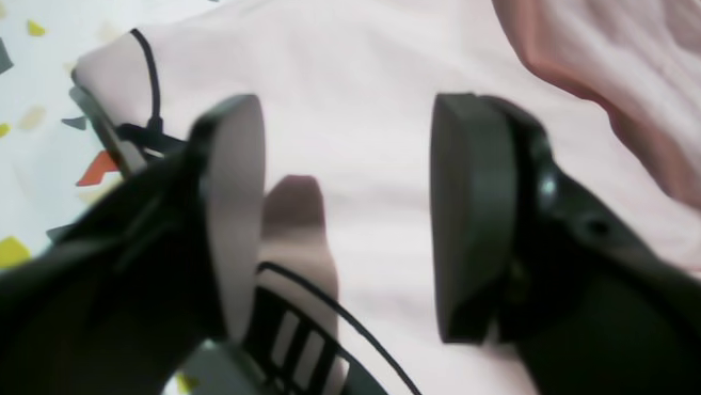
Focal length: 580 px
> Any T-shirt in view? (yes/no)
Yes.
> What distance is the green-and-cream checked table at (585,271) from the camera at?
I can't see the green-and-cream checked table here.
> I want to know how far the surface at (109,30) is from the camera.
21.8 cm or so.
